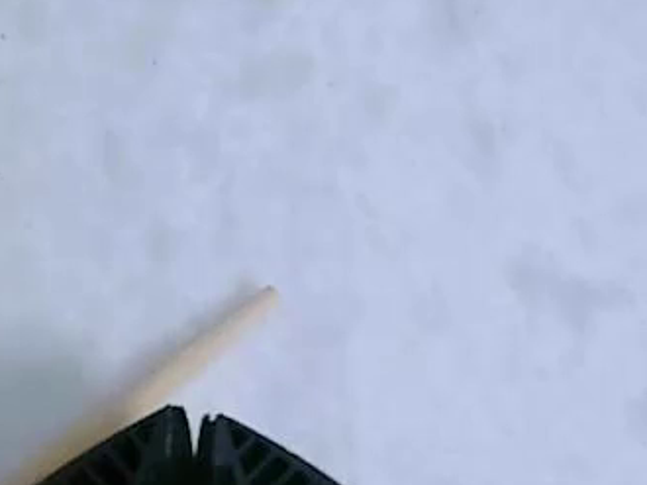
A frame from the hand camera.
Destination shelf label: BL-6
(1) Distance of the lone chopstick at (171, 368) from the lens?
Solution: 140 mm.
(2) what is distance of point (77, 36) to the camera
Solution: 147 mm.
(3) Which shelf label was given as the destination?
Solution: BL-6
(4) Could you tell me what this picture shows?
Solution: A thin, pale wooden-looking stick lies on a whitish surface, with the tips of a black gripper at the bottom edge.
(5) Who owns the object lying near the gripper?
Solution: Can't tell from the photo
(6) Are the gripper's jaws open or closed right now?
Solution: Almost fully closed
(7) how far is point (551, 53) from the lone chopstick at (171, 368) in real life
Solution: 98 mm.
